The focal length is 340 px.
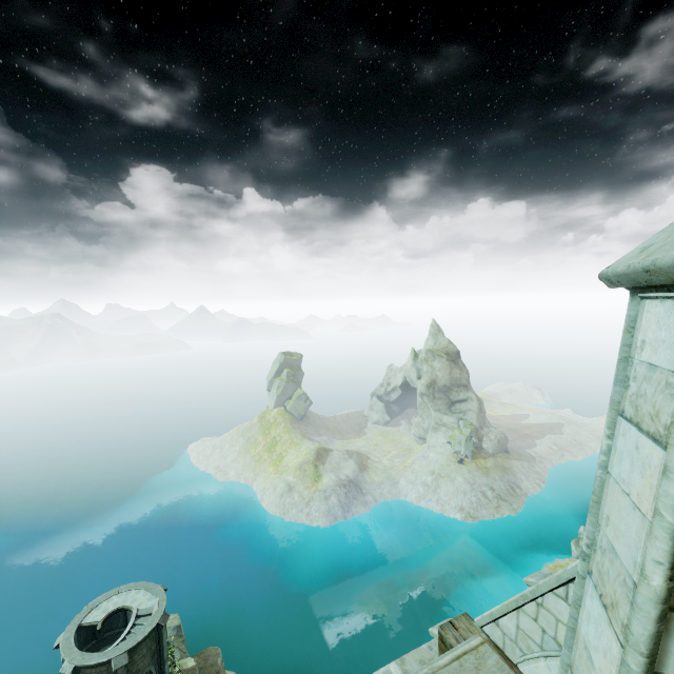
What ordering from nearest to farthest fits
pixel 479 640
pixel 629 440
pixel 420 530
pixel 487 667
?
1. pixel 629 440
2. pixel 487 667
3. pixel 479 640
4. pixel 420 530

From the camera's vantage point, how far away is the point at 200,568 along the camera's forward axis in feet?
190

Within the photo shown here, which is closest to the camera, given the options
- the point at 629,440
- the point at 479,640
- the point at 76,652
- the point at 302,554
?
the point at 629,440

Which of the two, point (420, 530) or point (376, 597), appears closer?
point (376, 597)

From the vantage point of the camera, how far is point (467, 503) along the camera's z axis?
61.4m

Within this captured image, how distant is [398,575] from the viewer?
5288 centimetres

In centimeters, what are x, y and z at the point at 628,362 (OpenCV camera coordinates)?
(177, 16, 205)

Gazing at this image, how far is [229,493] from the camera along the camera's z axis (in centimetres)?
7306

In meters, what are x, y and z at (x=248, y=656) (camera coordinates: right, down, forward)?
(-11.54, 41.46, 43.72)

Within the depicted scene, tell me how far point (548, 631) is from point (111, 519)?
86250mm

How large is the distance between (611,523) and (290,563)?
64682 millimetres

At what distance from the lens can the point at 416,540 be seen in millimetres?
58000

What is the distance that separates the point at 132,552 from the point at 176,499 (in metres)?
11.9

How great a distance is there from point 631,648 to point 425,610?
60.1m

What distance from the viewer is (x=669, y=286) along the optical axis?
65.1 inches

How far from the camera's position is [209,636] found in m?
46.1

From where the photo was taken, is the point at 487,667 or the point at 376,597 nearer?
the point at 487,667

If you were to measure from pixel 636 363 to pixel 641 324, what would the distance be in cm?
23

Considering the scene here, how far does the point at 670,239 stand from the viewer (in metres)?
1.67

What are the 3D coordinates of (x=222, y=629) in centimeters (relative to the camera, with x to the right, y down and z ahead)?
(-1619, 4141, 4775)

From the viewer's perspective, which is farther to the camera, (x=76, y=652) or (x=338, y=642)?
(x=338, y=642)

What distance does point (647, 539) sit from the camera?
5.45 feet

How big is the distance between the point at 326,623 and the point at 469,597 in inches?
800
